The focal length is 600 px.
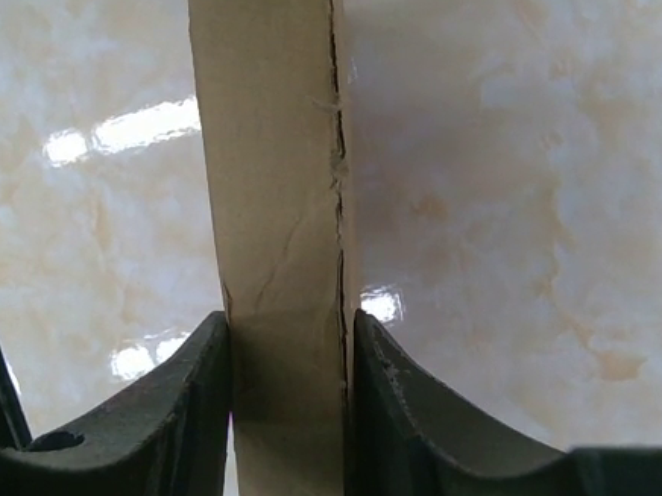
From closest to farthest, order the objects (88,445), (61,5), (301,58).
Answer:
(88,445), (301,58), (61,5)

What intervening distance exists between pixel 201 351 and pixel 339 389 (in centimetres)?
3.4

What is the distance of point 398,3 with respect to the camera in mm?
241

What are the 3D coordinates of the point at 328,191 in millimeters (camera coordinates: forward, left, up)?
(121, 1, 11)

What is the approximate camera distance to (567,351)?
0.887 feet

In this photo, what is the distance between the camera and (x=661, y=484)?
33 millimetres

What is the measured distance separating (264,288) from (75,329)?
7.12 inches

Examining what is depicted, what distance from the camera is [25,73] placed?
24.8 cm

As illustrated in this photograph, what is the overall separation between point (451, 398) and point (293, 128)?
6.0 centimetres

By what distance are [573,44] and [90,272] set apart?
0.23 meters

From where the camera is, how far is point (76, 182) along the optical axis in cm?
25.8

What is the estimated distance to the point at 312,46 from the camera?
115 mm

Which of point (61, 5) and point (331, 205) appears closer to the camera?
point (331, 205)

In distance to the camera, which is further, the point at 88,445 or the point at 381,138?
the point at 381,138

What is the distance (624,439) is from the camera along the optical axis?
10.98 inches

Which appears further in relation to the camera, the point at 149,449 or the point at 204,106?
the point at 204,106

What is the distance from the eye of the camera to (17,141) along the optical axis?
25.4cm

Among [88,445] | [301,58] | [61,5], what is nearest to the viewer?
[88,445]

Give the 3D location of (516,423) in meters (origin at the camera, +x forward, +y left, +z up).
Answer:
(0.278, -0.086, -0.081)

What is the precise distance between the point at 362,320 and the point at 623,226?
17.4 centimetres

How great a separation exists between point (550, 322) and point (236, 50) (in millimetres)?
203

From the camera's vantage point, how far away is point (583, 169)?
0.832ft

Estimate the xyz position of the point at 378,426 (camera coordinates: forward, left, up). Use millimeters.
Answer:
(97, -8, -29)
